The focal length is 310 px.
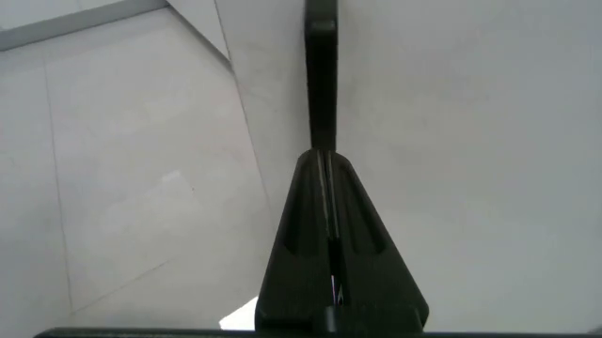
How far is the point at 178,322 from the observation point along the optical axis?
67.1 cm

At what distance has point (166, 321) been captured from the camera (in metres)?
0.68

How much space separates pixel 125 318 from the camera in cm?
68.4

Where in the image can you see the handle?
(320, 66)
